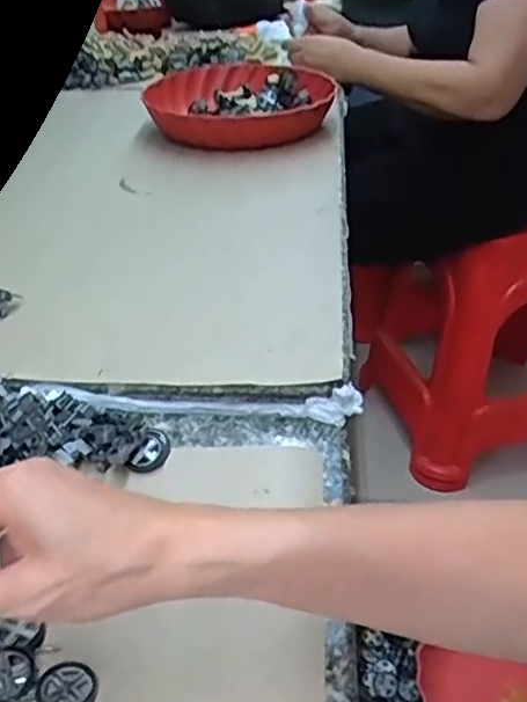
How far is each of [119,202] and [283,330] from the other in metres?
0.28

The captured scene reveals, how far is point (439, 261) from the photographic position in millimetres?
1271

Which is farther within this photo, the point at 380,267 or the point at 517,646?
the point at 380,267

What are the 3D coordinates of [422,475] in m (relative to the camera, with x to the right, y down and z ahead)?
(0.307, 0.242, 1.406)

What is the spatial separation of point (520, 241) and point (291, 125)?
0.54 m

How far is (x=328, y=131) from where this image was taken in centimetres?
89.9

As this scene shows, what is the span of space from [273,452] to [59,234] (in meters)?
0.37

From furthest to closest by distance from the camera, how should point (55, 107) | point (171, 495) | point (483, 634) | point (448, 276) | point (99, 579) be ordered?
point (448, 276), point (55, 107), point (171, 495), point (483, 634), point (99, 579)

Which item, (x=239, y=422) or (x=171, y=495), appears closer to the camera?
(x=171, y=495)

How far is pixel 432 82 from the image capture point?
0.98m

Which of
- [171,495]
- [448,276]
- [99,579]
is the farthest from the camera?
[448,276]

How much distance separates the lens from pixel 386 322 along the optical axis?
59.44 inches

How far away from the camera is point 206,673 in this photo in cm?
34.5

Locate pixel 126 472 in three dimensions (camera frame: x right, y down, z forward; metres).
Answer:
(-0.087, 0.077, 0.458)

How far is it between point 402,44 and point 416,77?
20.0 cm

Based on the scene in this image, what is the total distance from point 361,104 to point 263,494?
2.751ft

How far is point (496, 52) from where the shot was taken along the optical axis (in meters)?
0.91

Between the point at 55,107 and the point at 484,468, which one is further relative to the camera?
the point at 484,468

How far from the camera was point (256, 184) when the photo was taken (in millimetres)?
737

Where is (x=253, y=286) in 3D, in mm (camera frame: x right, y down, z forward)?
(-9, -54, 615)

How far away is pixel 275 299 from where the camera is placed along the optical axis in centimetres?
60.7

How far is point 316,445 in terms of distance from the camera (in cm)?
47.5

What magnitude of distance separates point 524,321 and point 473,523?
4.356 feet
